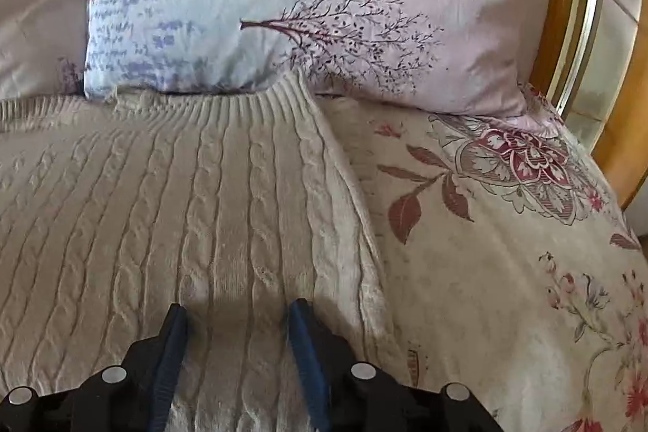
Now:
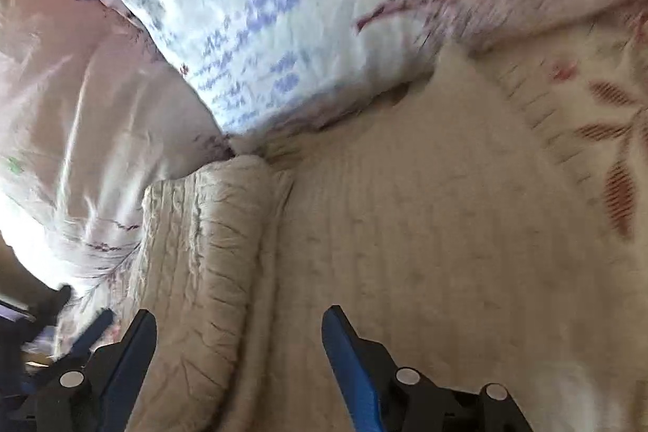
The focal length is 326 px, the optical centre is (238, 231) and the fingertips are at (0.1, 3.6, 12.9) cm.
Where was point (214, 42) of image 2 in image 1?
out of view
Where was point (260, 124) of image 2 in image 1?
[120, 65]
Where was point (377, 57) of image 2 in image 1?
[242, 54]
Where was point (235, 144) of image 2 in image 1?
[88, 77]
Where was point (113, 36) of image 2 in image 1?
out of view
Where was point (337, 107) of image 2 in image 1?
[187, 80]
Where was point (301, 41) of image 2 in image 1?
[194, 15]
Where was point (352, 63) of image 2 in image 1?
[221, 49]
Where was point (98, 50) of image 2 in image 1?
out of view
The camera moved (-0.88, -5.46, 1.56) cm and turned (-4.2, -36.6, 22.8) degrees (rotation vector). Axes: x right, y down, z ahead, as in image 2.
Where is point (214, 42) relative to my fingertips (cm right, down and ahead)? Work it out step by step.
In image 1: out of view, so can't triangulate
Estimated depth ≈ 19.1 cm
Right of the camera ≈ -1.6 cm
Down from the camera ≈ -12.6 cm
From the fingertips = (right, down, depth) - fingertips = (-1.6, -12.6, 19.1) - (0.1, 3.6, 12.9) = (-1.7, -16.2, 6.2) cm
Would closing now pinch that exact spot? no
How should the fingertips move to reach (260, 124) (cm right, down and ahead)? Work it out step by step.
In image 1: (120, 65)
Lens distortion: too large to triangulate
Estimated depth ≈ 22.7 cm
Right of the camera ≈ 1.6 cm
Down from the camera ≈ -7.8 cm
From the fingertips = (right, down, depth) - fingertips = (1.6, -7.8, 22.7) - (0.1, 3.6, 12.9) = (1.5, -11.4, 9.8) cm
Would closing now pinch that exact spot? no
